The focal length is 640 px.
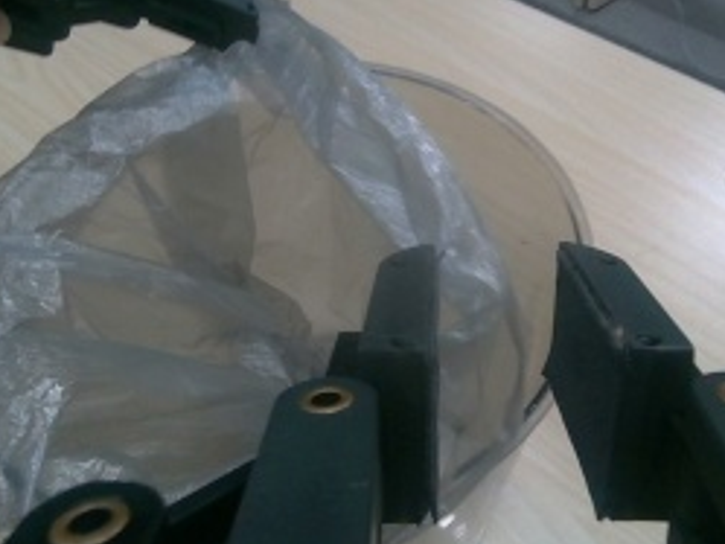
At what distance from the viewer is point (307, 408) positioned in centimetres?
6.9

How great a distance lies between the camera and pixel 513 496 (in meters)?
0.281

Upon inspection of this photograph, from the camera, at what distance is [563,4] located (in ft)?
5.913

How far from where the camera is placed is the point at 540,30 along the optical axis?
0.525 meters

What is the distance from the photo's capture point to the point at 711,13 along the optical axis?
175.0 cm

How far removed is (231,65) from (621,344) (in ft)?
0.538

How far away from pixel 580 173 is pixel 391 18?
0.782 ft

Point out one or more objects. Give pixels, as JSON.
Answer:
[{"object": "bag", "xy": [115, 280]}]

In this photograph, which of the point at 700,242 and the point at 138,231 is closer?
the point at 138,231

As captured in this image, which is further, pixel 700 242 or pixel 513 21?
pixel 513 21

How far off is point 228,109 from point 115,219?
4.5 cm

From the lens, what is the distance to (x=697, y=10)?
1761 mm

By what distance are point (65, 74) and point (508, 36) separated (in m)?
0.354

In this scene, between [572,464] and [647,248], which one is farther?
[647,248]

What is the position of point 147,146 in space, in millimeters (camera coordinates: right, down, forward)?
(-61, -36, 189)

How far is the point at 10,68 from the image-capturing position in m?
0.519

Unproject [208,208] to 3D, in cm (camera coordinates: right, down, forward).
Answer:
(-4.3, -1.9, 18.7)

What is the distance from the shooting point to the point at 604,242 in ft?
1.218
